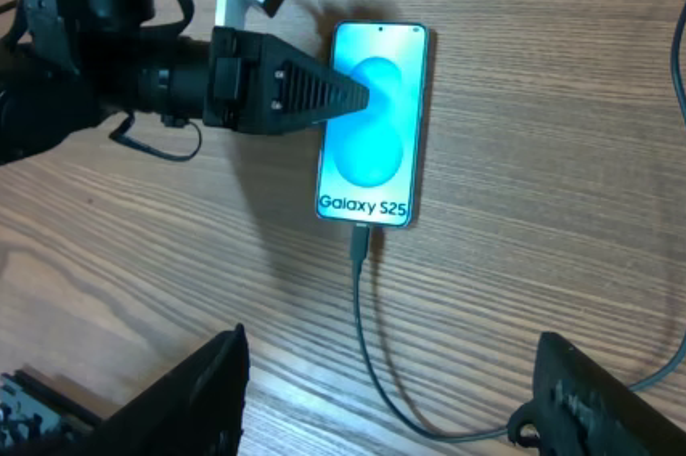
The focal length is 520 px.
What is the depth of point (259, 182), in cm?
43.7
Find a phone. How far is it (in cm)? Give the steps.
Pixel: (379, 53)
Edge pixels: (362, 223), (382, 23)
Span in the image = √((382 − 362)² + (223 − 23)²) = 201 px
Real span ≈ 14.6 cm
Distance = focal length × real span ÷ span in the image = 520 × 14.6 ÷ 201 = 37.8 cm
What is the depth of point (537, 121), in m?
0.338
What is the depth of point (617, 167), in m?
0.313
